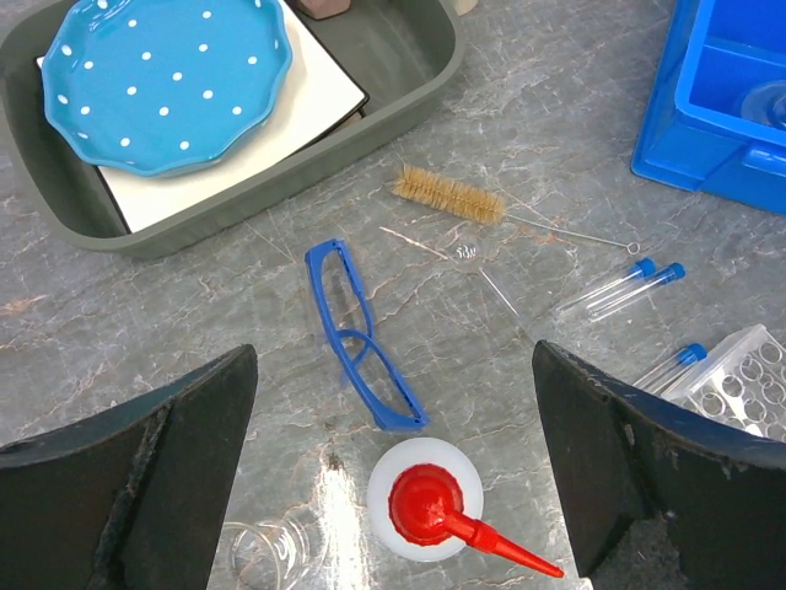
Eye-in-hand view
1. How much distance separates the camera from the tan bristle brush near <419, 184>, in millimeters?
approx. 384 mm
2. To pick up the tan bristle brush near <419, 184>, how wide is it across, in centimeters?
approx. 2.6 cm
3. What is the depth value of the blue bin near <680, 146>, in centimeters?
approx. 35.6 cm
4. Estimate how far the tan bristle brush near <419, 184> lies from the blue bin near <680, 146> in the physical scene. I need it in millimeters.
approx. 198 mm
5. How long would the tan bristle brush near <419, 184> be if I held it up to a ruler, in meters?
approx. 0.089 m
